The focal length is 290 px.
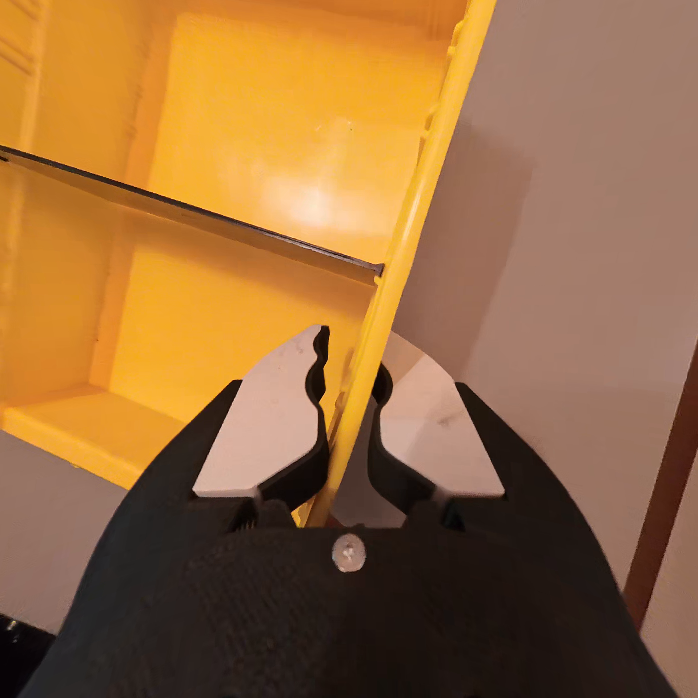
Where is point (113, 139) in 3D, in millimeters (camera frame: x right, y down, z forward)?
(-142, -126, 176)

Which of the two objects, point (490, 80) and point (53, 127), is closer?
point (53, 127)

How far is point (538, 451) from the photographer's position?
19.6 cm

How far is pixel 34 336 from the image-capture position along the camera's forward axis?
17.4 cm

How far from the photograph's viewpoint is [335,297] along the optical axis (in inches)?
6.86

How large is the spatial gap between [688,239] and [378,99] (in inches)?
8.08

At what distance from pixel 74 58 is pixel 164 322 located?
0.462 feet

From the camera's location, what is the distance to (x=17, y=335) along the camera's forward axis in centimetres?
16.8

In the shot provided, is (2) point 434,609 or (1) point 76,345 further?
(1) point 76,345

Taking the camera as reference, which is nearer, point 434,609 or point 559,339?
point 434,609

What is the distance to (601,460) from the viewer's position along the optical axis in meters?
0.191

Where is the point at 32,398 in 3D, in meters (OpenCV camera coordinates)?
(-0.194, 0.031, 0.180)

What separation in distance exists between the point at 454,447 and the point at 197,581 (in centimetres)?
5.8

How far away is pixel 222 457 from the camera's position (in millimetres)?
70

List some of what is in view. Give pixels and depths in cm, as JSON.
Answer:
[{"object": "yellow bin", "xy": [411, 241], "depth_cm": 7.8}, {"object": "dark divider", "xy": [189, 207], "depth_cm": 13.4}]

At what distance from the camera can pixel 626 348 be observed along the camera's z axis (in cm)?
18.7

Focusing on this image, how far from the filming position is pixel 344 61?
160 mm

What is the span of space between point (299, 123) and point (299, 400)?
16.5 cm
